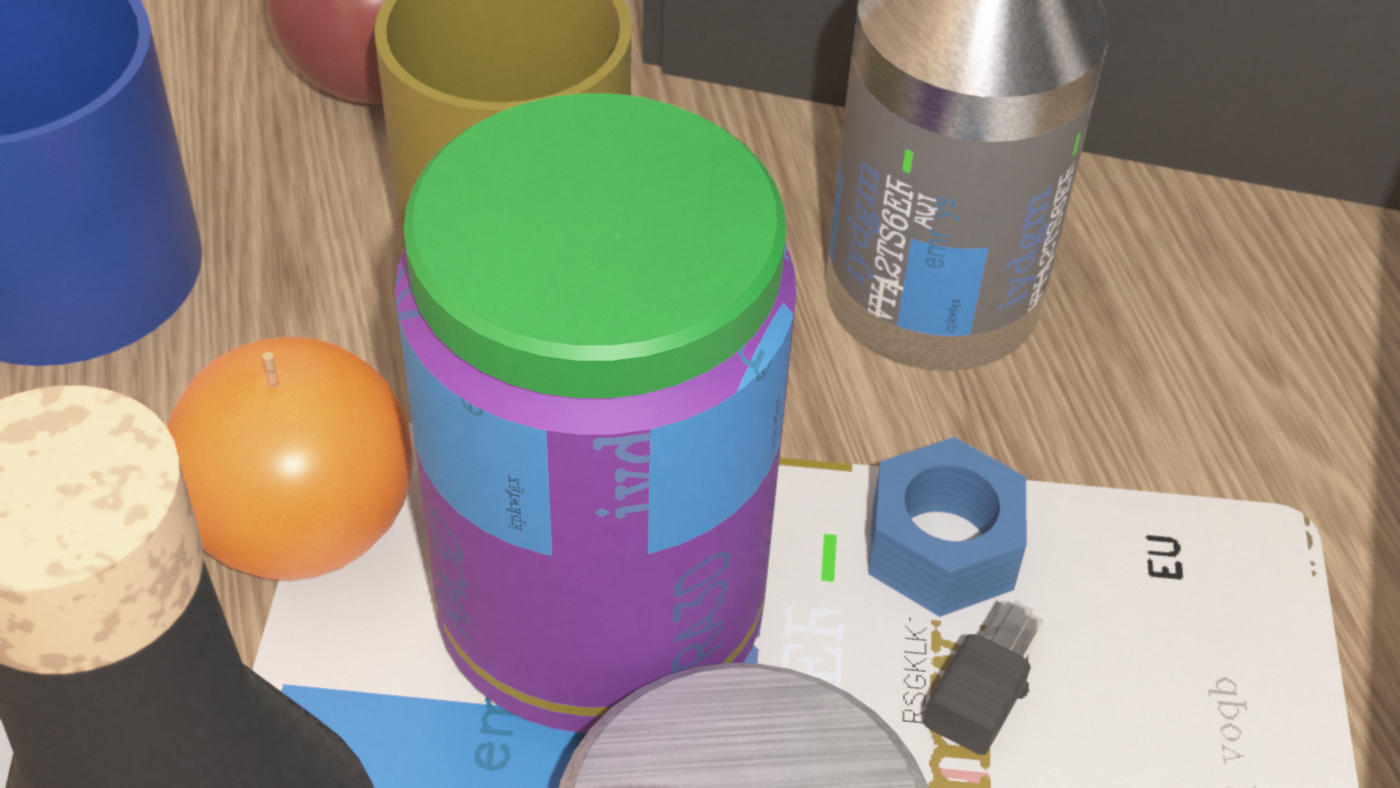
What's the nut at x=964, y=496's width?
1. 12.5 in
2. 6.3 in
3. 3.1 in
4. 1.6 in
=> 4
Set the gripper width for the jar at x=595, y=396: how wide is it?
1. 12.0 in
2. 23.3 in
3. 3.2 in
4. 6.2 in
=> 3
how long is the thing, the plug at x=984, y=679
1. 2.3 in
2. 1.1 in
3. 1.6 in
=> 3
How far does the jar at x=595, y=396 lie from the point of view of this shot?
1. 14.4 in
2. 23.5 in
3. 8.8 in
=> 1
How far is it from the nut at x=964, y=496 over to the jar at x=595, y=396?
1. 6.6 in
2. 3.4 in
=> 1
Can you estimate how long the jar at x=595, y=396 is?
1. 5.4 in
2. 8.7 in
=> 1
